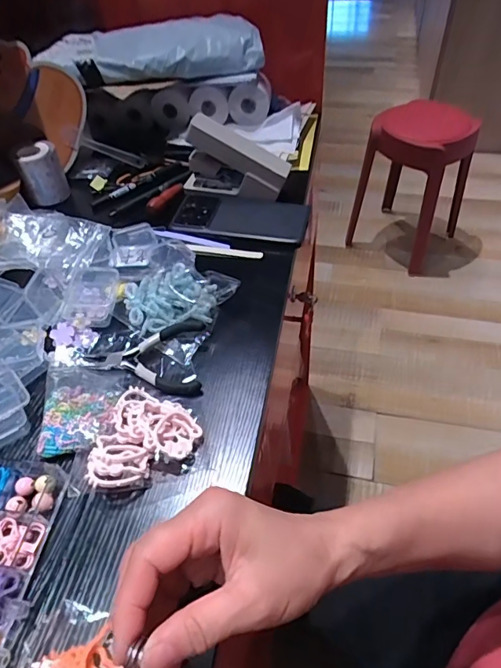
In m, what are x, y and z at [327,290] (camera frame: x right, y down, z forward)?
(0.244, -0.139, 1.470)

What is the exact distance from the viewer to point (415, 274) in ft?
4.82

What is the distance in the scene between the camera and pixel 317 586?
0.26 m

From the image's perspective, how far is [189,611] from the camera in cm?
23.7

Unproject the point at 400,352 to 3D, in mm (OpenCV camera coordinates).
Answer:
(426, 52, 1304)

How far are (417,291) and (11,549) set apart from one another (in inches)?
53.17

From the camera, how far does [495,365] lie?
1237mm

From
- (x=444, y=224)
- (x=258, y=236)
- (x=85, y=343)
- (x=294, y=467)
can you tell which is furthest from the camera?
(x=444, y=224)

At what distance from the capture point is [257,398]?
394mm

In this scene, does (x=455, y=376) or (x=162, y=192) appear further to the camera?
(x=455, y=376)

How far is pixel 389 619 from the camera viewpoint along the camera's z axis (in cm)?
47.4

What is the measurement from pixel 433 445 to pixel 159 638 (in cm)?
105.7

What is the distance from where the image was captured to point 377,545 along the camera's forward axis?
0.931 ft

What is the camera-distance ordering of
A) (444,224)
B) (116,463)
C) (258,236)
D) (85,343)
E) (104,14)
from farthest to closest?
(444,224) → (104,14) → (258,236) → (85,343) → (116,463)

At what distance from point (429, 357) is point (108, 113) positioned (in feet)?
3.30

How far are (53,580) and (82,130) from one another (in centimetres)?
53.9

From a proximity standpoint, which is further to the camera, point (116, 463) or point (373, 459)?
point (373, 459)

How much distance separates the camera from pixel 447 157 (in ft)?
3.96

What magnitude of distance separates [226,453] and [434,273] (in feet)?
4.26

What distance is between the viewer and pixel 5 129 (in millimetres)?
578

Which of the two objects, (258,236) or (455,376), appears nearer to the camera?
(258,236)

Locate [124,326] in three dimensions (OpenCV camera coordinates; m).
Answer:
(-0.122, -0.007, 0.444)

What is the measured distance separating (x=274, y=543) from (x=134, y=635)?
0.08 metres
